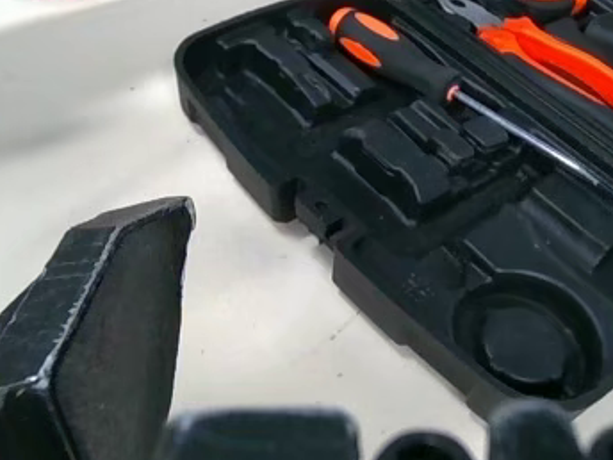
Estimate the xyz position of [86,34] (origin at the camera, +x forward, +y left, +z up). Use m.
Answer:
(0.362, 0.111, 0.100)

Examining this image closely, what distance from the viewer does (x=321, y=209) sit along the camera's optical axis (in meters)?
0.277

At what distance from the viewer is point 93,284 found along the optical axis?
2.73 inches

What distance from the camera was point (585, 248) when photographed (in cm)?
28.2

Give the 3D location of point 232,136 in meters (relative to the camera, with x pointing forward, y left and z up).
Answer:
(0.298, 0.030, 0.040)

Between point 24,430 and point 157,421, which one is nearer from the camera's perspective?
point 24,430

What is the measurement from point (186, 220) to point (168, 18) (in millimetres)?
303

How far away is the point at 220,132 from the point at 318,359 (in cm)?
10.7

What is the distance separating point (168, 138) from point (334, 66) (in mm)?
86

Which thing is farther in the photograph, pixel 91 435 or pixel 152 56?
pixel 152 56

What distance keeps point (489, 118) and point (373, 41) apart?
0.232 ft

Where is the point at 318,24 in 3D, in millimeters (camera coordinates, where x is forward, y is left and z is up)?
(349, -6, 104)

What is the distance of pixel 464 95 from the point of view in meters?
0.326

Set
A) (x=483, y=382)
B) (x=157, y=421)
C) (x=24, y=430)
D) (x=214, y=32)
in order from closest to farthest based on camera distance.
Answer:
1. (x=24, y=430)
2. (x=157, y=421)
3. (x=483, y=382)
4. (x=214, y=32)

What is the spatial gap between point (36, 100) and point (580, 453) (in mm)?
319

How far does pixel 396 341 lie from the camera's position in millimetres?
261

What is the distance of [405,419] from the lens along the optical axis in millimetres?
247

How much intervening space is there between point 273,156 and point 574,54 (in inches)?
6.50

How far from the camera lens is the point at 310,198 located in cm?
27.7

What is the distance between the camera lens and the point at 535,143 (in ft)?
1.006

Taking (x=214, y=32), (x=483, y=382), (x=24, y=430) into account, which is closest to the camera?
(x=24, y=430)

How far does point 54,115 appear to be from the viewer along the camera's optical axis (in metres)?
0.320

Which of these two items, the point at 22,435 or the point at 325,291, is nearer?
the point at 22,435
